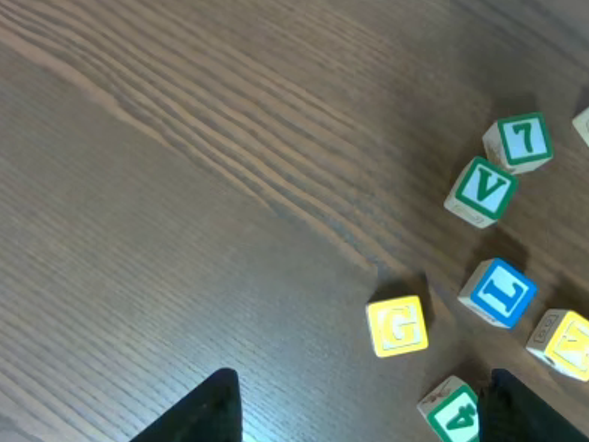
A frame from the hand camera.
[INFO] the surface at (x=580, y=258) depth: 29.3 cm
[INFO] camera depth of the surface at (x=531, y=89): 31.4 cm
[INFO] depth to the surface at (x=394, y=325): 27.0 cm
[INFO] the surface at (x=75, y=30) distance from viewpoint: 35.0 cm
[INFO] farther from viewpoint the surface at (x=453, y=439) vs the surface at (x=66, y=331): the surface at (x=66, y=331)
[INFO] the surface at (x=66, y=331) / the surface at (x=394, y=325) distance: 20.2 cm
